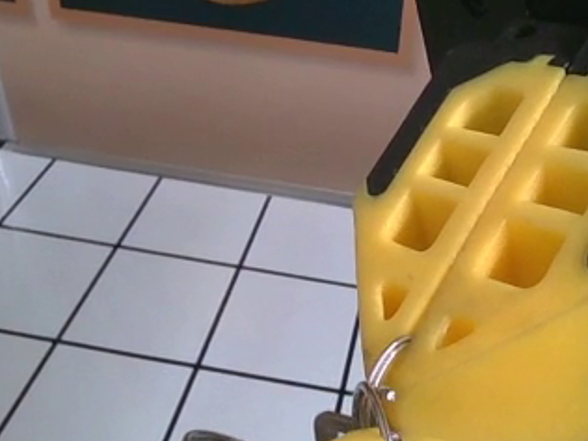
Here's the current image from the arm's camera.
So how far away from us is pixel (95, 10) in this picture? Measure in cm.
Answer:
About 68.1 cm.
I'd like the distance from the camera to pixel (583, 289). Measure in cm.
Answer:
About 9.7 cm from the camera.
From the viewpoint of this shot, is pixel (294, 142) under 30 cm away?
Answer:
no
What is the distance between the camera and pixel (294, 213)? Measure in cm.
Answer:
It's 64.1 cm away.
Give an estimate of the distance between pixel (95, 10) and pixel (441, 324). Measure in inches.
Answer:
Looks like 25.2 in.
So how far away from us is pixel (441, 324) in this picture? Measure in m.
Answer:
0.107 m from the camera.
